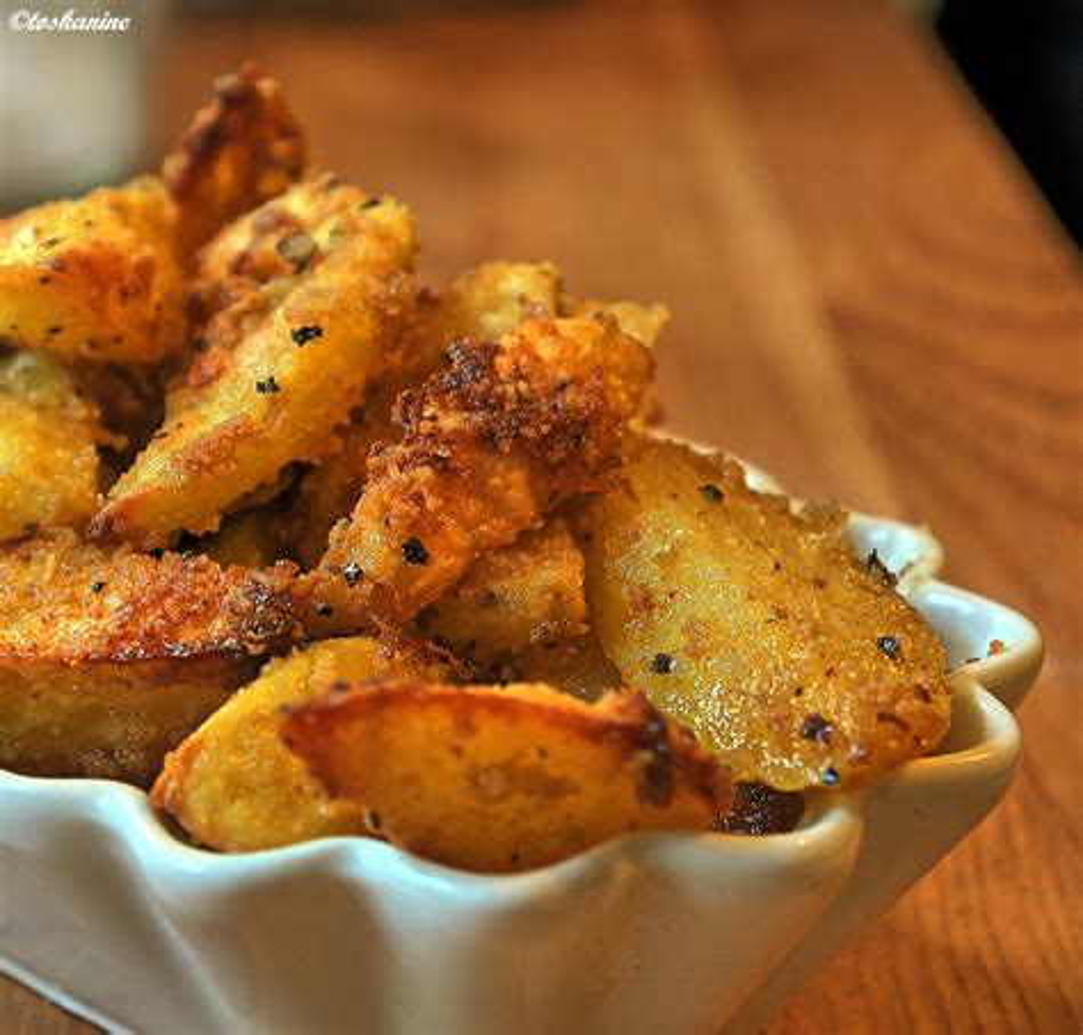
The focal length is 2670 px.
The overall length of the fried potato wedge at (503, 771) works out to 2.2 inches.
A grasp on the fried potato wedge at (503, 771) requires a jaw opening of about 0.9 inches.
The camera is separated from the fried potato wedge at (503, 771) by 13.6 inches.
